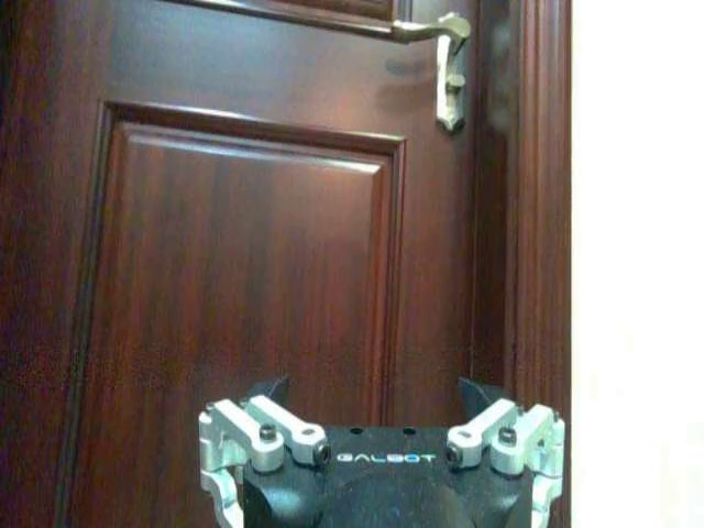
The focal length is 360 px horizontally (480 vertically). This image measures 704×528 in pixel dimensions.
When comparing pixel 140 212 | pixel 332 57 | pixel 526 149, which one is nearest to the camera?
pixel 526 149

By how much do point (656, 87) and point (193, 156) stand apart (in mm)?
658

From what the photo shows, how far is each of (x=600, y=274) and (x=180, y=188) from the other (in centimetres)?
58.1

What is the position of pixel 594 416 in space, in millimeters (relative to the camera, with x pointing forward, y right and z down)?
(449, 296, 141)

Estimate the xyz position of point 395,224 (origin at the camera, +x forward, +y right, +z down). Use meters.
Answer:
(0.546, 0.056, -0.048)

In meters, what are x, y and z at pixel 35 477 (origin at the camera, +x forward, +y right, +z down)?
(0.466, -0.421, 0.207)

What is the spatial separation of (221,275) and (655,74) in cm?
64.4

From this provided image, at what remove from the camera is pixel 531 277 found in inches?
17.47

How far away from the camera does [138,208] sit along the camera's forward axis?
508 millimetres

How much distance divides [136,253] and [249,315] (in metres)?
0.169

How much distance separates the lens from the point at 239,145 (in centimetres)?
52.9

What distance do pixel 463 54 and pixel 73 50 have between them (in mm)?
580

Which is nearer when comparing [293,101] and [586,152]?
[586,152]

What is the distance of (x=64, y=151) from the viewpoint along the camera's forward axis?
0.501 metres

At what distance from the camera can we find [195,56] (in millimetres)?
531

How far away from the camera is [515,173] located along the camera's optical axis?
18.46 inches

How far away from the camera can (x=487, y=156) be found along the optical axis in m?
0.528

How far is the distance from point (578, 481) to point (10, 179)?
0.801 meters

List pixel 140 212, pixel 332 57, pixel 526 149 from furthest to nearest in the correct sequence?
pixel 332 57 > pixel 140 212 > pixel 526 149

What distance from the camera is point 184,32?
1.748 feet

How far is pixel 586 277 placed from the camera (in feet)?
1.520

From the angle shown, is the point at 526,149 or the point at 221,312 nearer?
the point at 526,149
